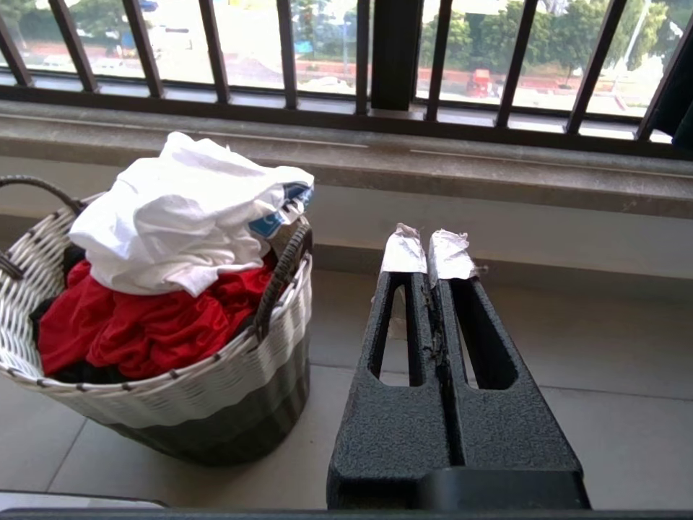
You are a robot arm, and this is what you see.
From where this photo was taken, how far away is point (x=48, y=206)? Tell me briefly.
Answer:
I'd say 107.6 cm.
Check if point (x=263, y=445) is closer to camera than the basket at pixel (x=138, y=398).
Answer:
No
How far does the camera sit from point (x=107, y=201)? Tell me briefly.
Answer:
About 52.7 cm from the camera.
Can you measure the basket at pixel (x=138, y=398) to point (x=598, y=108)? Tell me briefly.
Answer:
Somewhere around 85.6 cm.
